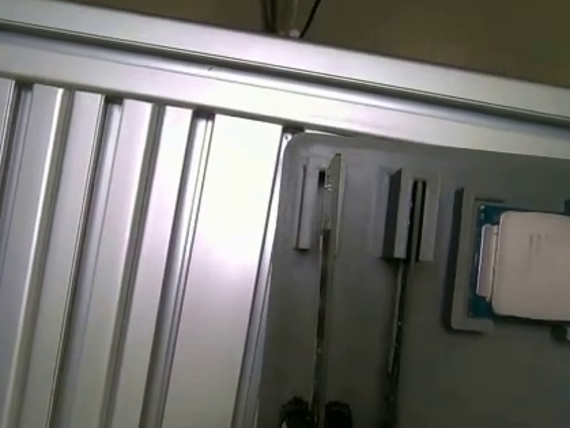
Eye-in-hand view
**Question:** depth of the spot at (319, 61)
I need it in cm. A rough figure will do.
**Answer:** 24 cm

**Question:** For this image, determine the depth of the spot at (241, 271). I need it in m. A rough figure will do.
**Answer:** 0.23 m

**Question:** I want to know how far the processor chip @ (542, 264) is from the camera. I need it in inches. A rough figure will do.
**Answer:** 8 in

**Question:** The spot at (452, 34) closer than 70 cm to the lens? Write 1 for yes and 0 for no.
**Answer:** 0

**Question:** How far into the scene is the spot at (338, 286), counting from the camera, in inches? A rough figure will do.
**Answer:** 9 in

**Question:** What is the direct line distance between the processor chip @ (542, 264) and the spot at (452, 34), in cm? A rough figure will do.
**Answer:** 102 cm

